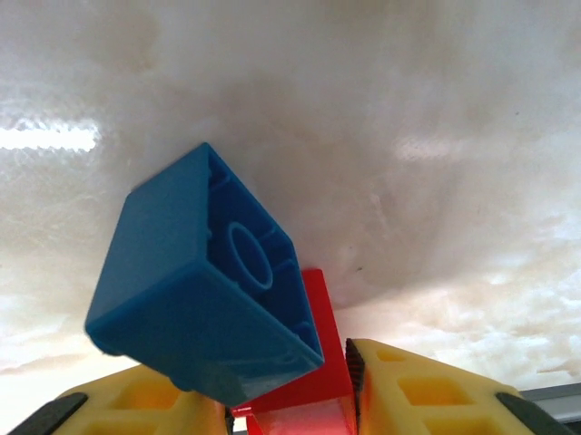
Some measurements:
How far does the camera sit from point x=446, y=194?
Answer: 8.3 cm.
How far does the camera sit from point x=296, y=415?
Answer: 7.8 cm.
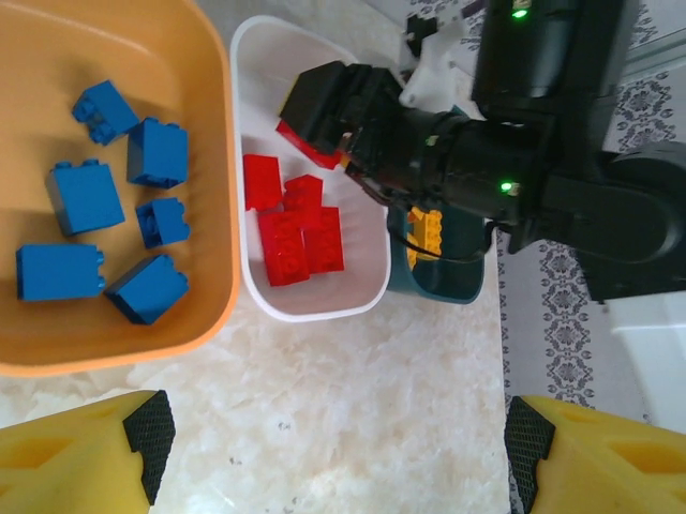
How far does the camera sit from point x=221, y=256?
Answer: 29.8 cm.
How far does the camera sit from point x=86, y=60?
Answer: 29.5 cm.
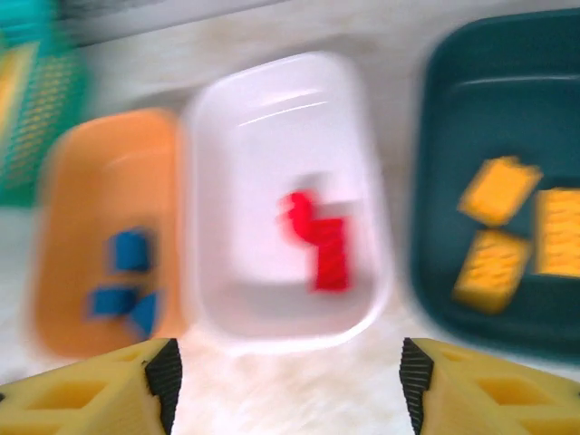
How far does the camera sit from point x=433, y=198?
Answer: 31.0 cm.
How far does the camera sit from point x=523, y=264?
Answer: 27.9 cm.
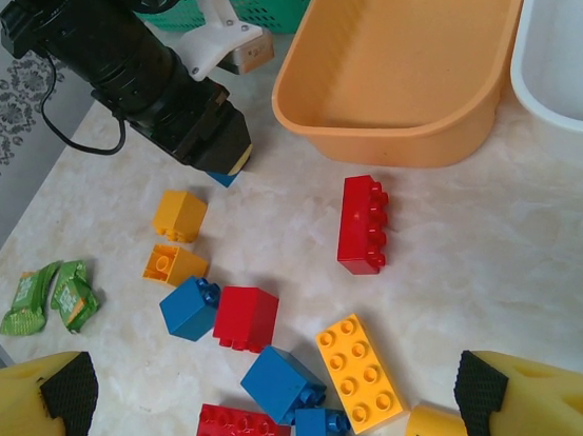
How far does the camera sit from point x=107, y=305?
Answer: 41.3 cm.
How far does the camera sit from point x=267, y=185?
Answer: 37.8 cm.
